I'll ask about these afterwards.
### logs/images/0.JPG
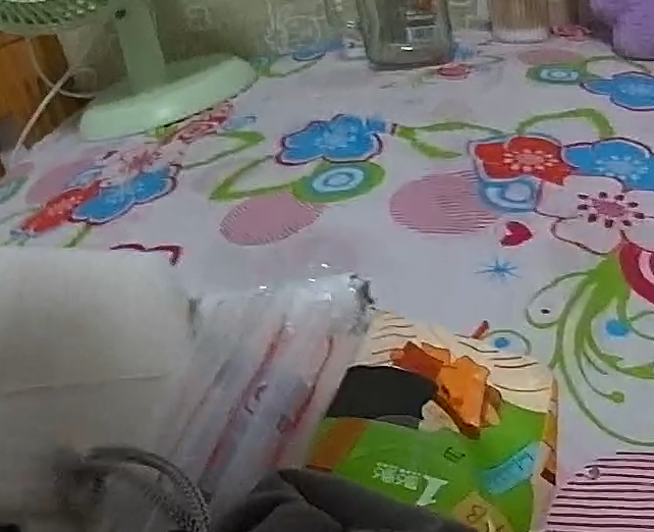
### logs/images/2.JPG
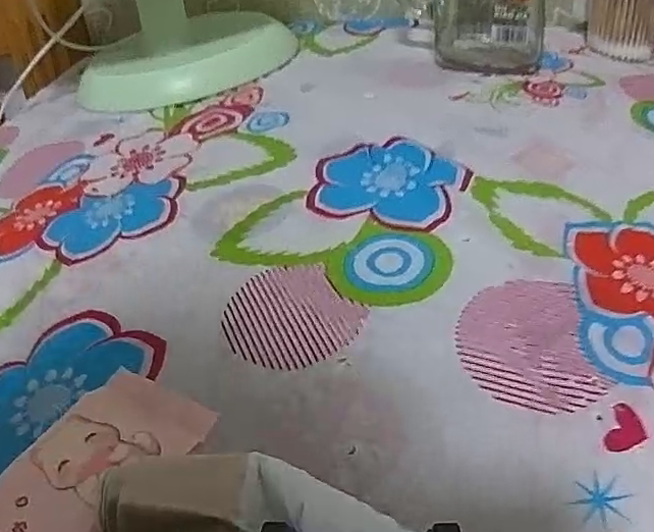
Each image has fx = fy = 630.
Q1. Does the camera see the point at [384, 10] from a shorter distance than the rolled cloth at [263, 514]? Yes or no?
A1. No.

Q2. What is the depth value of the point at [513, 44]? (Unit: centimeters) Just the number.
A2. 38.0

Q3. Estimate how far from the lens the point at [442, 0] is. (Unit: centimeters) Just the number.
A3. 38.3

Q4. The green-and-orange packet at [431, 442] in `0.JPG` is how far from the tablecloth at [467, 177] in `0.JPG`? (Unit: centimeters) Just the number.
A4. 20.1

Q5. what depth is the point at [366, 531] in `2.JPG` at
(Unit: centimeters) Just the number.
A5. 11.6

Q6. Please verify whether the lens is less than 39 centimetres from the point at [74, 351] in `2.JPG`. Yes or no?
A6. Yes.

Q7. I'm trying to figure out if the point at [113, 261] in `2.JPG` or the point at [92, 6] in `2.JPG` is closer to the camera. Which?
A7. point at [113, 261] in `2.JPG`

